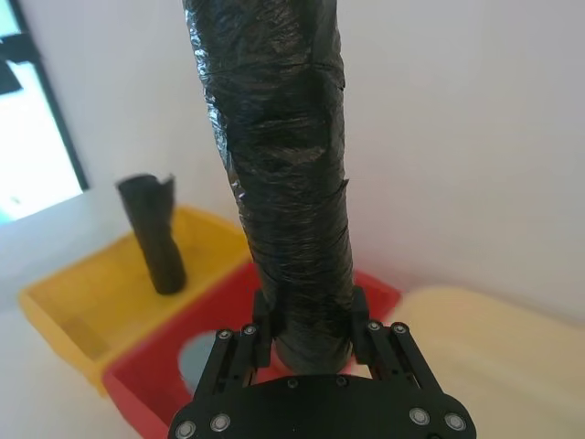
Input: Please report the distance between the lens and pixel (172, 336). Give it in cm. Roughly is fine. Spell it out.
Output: thirty-eight centimetres
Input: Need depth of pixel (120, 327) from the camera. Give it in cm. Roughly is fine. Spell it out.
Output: forty-seven centimetres
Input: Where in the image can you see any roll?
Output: (284, 183)
